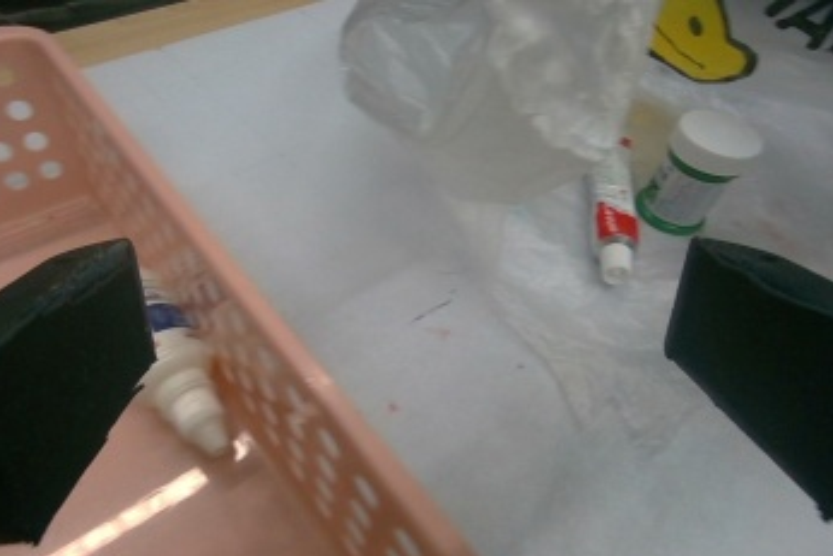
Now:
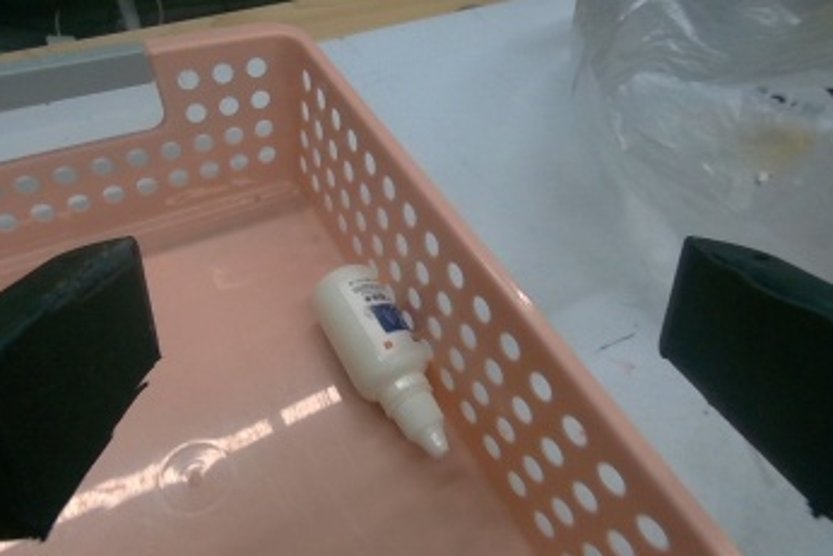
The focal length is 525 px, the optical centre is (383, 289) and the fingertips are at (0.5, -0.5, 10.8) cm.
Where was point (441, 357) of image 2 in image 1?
[218, 350]
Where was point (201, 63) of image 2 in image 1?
out of view
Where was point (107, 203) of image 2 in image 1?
out of view
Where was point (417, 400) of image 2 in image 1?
[189, 398]
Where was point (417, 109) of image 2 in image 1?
[235, 108]
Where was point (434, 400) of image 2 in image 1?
[213, 396]
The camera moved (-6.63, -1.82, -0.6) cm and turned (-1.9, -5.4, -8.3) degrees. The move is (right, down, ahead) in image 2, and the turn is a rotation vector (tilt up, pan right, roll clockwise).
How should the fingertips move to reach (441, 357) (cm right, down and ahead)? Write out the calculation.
Same point in image 1: (218, 350)
Lens distortion: small
Corrected for the turn = (218, 350) rotated by (1.9, 5.4, 8.3) degrees = (266, 311)
Shift in x = 266 - 441 = -175 px
Pixels from centre = 266 - 383 = -117 px
Depth = (focal length × move right - pixels from centre × move ahead) / shift = (525 × (-6.63) - (-117) × (-0.6)) / (-175) = (-3480.75 - 70.2) / (-175) = -3550.95 / (-175) = 20.3 cm
Right of the camera = (x - centre x) × depth / focal length = (441 - 383) × 20.3 / 525 = 2.2 cm
Down from the camera = (y - centre y) × depth / focal length = (357 - 289) × 20.3 / 525 = 2.6 cm
From the fingertips = (right, down, depth) - fingertips = (2.2, 2.6, 20.3) - (0.5, -0.5, 10.8) = (1.7, 3.1, 9.5) cm
Between the fingers? no
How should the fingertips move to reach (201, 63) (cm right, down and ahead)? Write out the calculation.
Same point in image 1: out of view, so can't triangulate
Depth by eye ≈ 21.8 cm
Right of the camera ≈ -7.7 cm
Down from the camera ≈ -9.5 cm
From the fingertips = (right, down, depth) - fingertips = (-7.7, -9.5, 21.8) - (0.5, -0.5, 10.8) = (-8.2, -9.0, 11.0) cm
Between the fingers? no
